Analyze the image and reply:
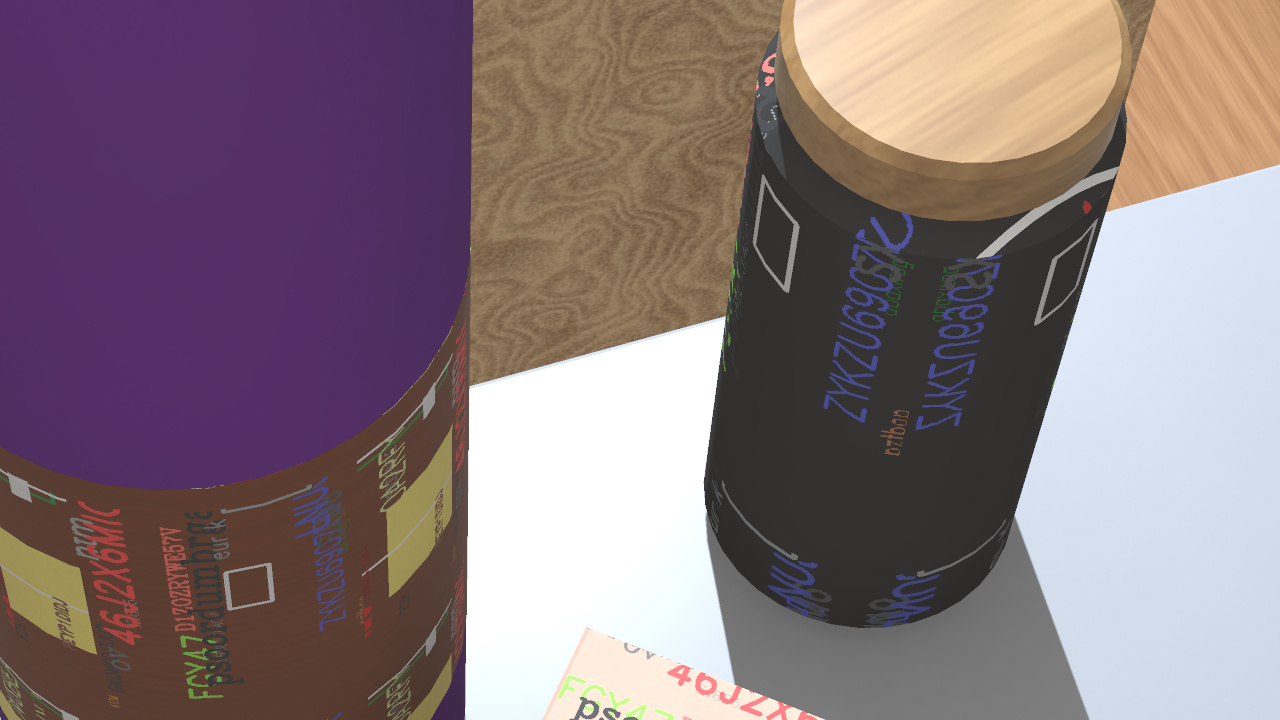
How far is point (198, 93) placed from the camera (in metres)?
0.380

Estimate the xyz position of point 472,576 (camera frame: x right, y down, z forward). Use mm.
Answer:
(-34, 43, 620)

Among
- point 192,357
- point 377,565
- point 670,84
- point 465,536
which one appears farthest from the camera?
point 670,84

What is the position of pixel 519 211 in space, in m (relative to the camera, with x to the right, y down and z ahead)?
(-0.048, -0.059, 1.238)

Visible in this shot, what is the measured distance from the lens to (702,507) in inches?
24.86

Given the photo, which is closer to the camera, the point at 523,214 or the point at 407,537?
the point at 407,537

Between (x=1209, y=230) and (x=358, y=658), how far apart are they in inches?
9.87

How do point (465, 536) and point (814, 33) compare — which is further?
point (465, 536)

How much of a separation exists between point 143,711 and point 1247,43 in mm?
1201

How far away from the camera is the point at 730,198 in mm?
1285

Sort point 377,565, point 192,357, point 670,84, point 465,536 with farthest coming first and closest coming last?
1. point 670,84
2. point 465,536
3. point 377,565
4. point 192,357

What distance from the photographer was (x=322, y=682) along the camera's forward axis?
509mm

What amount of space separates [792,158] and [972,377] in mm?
55

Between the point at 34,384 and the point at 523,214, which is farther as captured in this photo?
the point at 523,214

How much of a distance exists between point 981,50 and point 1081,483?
0.159m

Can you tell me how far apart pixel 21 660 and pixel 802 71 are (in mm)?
162

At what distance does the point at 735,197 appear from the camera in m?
1.285

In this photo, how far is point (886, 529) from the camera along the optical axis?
57.9cm

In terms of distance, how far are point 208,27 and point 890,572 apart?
252mm

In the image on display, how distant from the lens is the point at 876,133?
0.494m

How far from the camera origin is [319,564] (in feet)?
1.567

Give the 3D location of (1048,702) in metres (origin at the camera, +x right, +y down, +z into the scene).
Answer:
(0.081, 0.068, 0.611)

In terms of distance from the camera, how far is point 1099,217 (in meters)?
0.523
